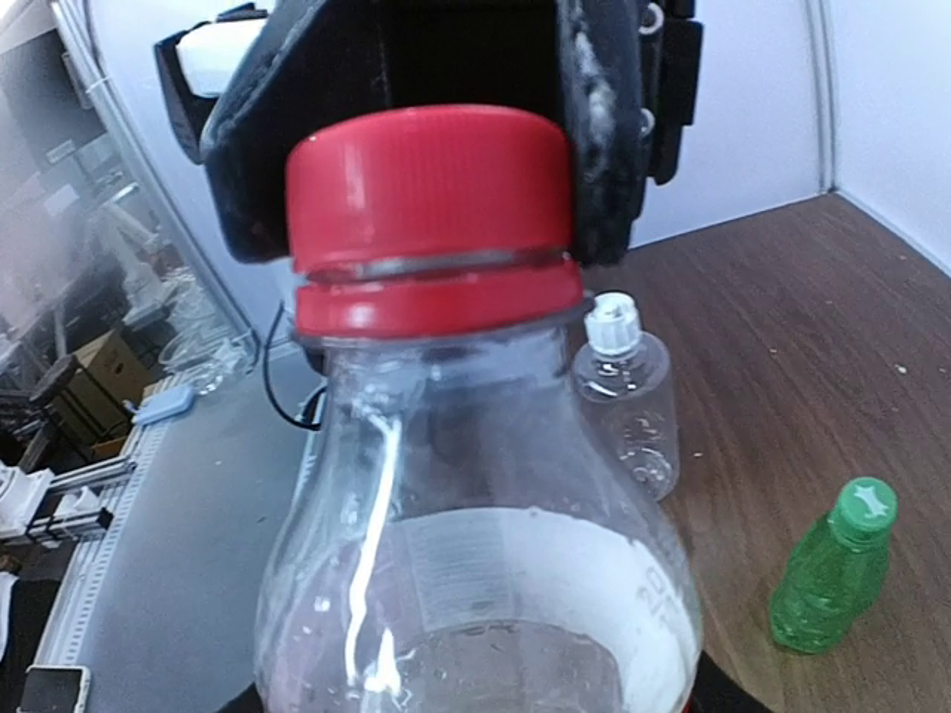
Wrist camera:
- Estimate the position of the green bottle with respect to the gripper's fingertips: three numbers x, y, z in m, camera axes x right, y down, z forward.
= [0.172, 0.050, 0.097]
